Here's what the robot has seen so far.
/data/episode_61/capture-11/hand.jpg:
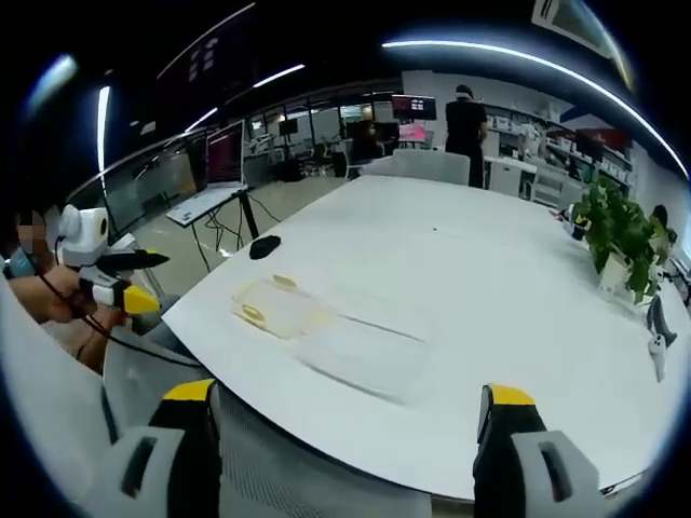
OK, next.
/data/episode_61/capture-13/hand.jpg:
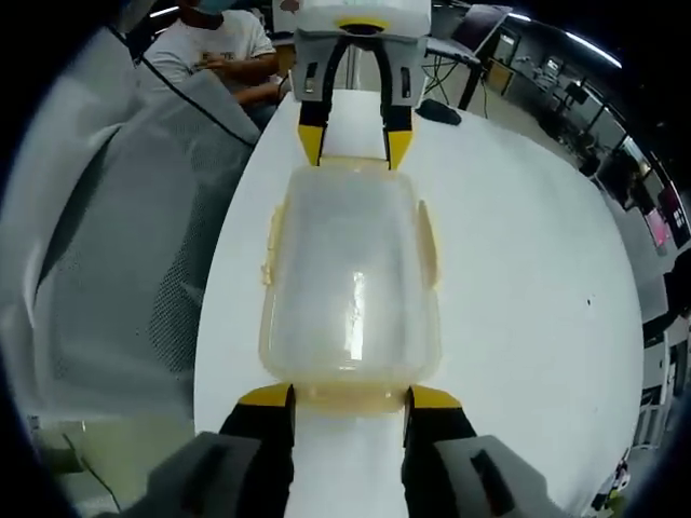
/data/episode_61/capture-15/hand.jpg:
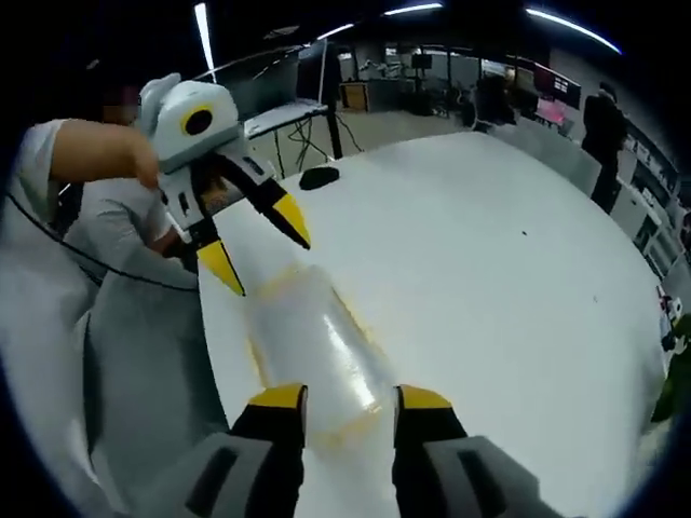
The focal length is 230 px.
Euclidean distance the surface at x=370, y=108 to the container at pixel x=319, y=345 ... 490 centimeters
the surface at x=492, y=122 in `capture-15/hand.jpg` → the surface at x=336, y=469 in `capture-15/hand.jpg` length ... 275 centimeters
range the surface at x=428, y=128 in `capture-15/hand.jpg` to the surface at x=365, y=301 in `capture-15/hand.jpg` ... 360 centimeters
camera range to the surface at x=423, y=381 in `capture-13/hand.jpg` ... 19 centimeters
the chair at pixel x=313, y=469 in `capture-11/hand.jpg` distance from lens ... 20 centimeters
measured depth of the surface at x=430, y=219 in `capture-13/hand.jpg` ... 26 centimeters
